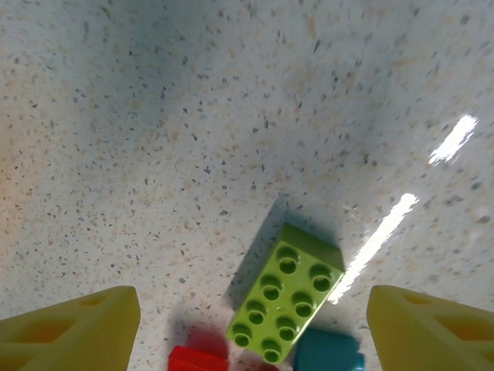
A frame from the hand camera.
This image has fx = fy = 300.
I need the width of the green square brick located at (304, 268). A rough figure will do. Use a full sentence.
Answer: The width of the green square brick located at (304, 268) is 3 centimetres.
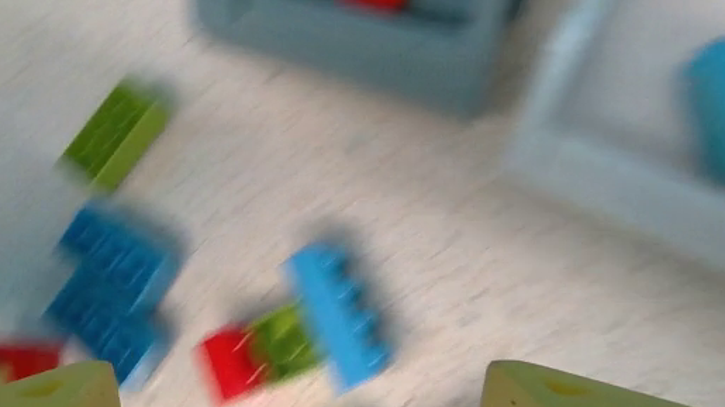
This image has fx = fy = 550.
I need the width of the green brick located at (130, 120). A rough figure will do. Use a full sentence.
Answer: The width of the green brick located at (130, 120) is 4 centimetres.
